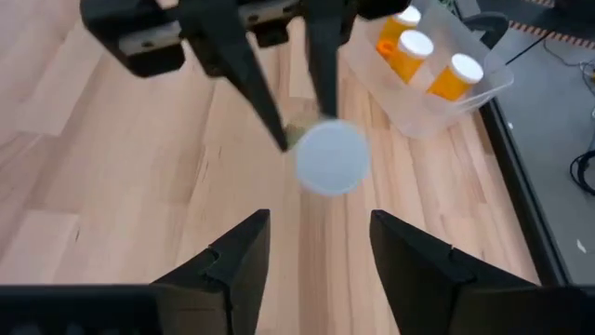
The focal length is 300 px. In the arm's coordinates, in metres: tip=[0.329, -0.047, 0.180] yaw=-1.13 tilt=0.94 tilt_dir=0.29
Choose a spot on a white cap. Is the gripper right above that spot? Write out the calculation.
White cap: pixel (332, 155)
Spot straight below the gripper: (265, 302)
Error right in the picture ≈ -0.001 m
Error up in the picture ≈ 0.019 m
Picture right, in the arm's axes = (cos(yaw), sin(yaw)) = (cos(-1.13), sin(-1.13)) = (0.427, -0.904)
Picture up, in the arm's axes = (-sin(yaw), cos(yaw)) = (0.904, 0.427)
Move = error right * picture right + error up * picture up = -0.001 * (0.427, -0.904) + 0.019 * (0.904, 0.427) = (0.017, 0.009) m
Goal = tip + move = (0.329, -0.047) + (0.017, 0.009) = (0.346, -0.038) m
Distance to move = sqrt(0.017^2 + 0.009^2) = 0.019 m
Lined up (within 0.02 m)? 0.019 < 0.02, so yes
